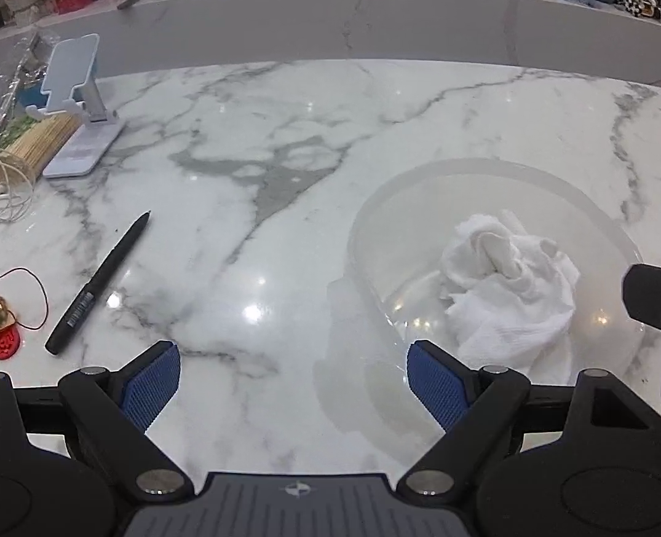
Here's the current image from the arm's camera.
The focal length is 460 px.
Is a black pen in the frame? yes
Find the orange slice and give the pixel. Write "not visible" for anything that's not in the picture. not visible
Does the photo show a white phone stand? yes
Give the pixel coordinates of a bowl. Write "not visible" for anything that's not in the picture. x=409, y=250
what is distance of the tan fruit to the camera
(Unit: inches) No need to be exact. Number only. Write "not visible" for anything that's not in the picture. not visible
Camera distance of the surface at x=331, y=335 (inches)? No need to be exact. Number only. 11
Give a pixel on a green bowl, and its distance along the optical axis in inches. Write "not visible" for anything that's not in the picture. not visible
